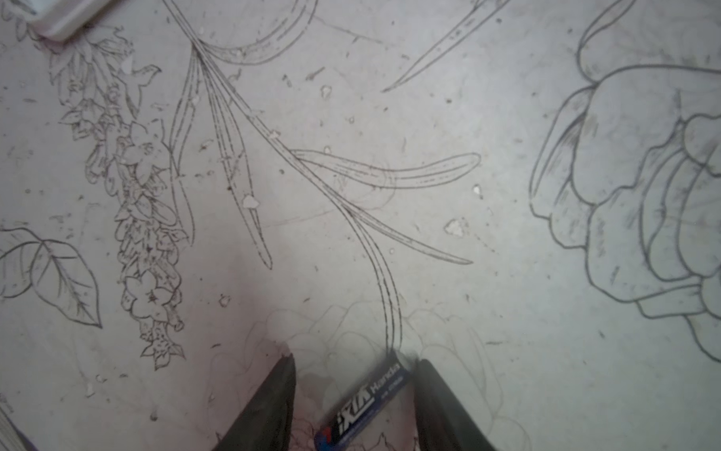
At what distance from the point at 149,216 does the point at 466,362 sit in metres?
0.130

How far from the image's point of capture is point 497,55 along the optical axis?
0.091 metres

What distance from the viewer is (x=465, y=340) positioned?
0.315ft

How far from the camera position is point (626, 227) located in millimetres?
91

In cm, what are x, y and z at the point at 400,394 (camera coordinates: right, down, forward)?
(1.4, 5.8, 9.9)

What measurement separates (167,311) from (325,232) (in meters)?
0.070

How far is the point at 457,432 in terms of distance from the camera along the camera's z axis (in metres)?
0.063

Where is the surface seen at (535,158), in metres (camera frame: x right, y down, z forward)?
(0.059, -0.021, 0.092)

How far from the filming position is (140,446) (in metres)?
0.107

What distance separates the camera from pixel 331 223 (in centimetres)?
9.7

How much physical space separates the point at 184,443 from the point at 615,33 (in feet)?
0.681

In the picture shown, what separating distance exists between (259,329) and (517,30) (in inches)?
5.28

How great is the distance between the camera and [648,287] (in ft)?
0.299

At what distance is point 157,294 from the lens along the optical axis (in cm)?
10.3
